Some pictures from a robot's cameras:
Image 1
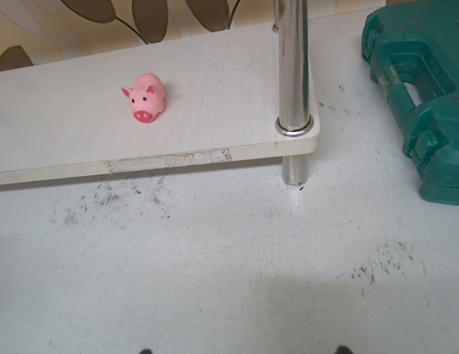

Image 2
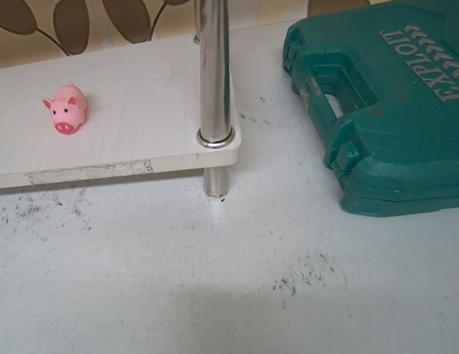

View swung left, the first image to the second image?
no
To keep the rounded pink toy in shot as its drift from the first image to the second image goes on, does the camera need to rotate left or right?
left
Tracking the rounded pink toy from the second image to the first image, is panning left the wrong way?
yes
